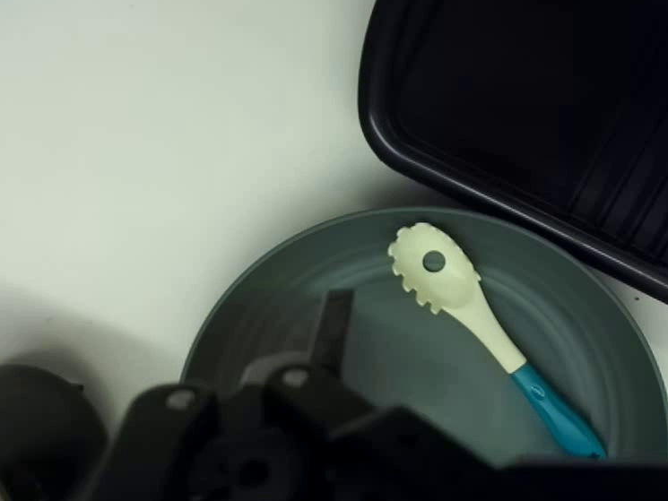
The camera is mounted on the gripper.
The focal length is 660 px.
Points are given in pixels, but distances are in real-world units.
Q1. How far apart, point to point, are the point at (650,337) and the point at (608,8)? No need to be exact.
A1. 7 inches.

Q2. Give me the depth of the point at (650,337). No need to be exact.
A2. 13 inches.

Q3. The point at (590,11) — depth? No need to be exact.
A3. 12 inches.

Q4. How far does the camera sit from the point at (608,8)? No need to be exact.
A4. 12 inches.

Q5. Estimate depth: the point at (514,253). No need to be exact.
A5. 13 inches.

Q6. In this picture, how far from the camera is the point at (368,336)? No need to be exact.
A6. 14 inches.

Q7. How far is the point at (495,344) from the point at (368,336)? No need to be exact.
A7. 3 inches.

